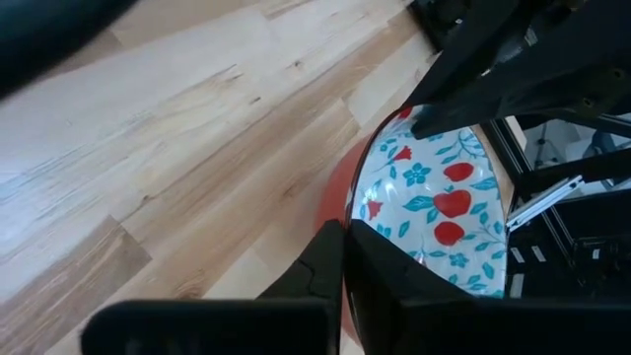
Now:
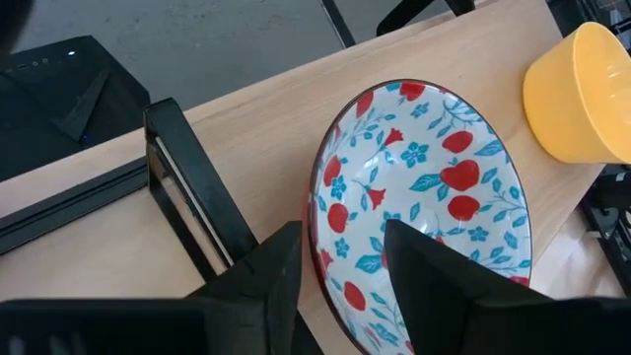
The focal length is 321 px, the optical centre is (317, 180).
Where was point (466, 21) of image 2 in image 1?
out of view
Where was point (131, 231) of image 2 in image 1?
out of view
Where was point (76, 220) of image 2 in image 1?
out of view
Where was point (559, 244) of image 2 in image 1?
[404, 56]
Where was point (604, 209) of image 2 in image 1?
[444, 28]
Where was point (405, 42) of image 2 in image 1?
out of view
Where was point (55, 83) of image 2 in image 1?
out of view
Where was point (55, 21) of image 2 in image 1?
out of view
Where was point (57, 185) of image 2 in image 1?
out of view
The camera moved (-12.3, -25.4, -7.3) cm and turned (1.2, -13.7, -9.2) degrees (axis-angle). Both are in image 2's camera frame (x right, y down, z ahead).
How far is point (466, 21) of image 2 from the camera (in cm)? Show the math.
Match in image 1: out of view, so can't triangulate
Estimated depth ≈ 25.5 cm
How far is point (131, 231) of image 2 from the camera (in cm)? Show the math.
Match in image 1: out of view, so can't triangulate
Estimated depth ≈ 25.1 cm
